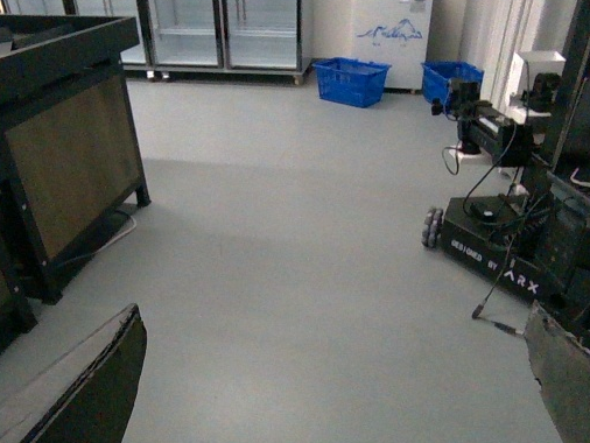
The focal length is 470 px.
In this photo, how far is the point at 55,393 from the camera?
0.242 feet

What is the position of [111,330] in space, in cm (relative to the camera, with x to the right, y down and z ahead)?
(-3.5, 2.1, 8.8)

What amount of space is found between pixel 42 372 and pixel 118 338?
19mm

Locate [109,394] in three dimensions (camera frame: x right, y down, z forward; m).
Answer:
(-0.035, 0.032, 0.086)

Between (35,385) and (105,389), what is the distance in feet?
0.062

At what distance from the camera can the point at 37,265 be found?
127.4 centimetres

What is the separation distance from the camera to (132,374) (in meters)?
0.091

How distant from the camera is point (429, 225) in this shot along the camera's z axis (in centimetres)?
159.7

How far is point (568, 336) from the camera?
88 millimetres

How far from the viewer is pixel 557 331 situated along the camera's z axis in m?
0.091

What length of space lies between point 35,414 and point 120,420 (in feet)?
0.072

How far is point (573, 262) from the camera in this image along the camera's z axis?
3.400 ft

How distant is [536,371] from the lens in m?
0.097
